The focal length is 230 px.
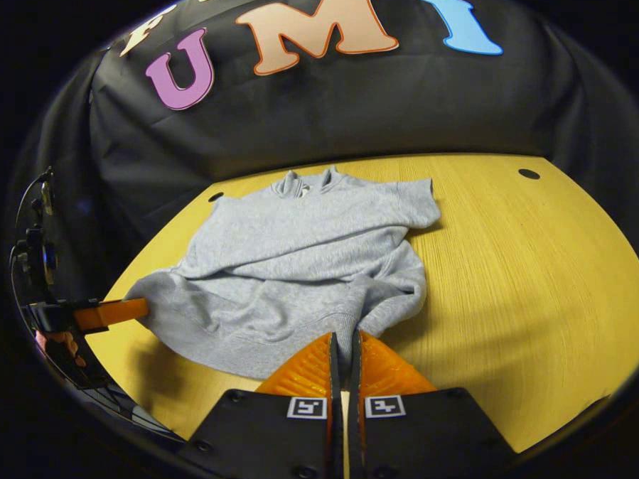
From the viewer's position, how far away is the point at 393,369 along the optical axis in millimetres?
91

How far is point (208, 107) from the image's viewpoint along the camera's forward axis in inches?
19.57

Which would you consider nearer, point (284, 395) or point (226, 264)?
point (284, 395)

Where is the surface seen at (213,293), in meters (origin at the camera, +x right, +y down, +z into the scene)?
(-0.146, 0.082, 0.279)

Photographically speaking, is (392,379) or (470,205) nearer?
(392,379)

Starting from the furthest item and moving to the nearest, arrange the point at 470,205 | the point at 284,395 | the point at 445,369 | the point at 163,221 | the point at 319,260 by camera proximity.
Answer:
the point at 163,221
the point at 470,205
the point at 319,260
the point at 445,369
the point at 284,395

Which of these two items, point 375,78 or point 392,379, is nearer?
point 392,379

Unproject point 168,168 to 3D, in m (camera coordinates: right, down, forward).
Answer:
(-0.521, -0.267, 0.617)

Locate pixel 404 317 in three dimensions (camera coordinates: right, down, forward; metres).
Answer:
(0.064, 0.069, 0.158)

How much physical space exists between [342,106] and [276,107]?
7.05 inches

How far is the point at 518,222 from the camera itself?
240mm

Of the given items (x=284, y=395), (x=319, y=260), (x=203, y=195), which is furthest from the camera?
(x=203, y=195)

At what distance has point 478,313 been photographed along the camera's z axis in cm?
16.9

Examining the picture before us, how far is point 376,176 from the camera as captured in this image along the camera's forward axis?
46.0cm

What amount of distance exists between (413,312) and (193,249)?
0.328m

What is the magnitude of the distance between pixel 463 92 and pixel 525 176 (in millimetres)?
277

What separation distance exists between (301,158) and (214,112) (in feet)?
1.040

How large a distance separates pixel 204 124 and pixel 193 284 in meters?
0.538

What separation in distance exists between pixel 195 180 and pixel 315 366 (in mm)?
772

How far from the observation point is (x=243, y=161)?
632 mm

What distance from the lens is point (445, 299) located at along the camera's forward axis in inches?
7.71

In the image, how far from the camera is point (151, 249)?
470mm

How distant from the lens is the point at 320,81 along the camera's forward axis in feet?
1.427
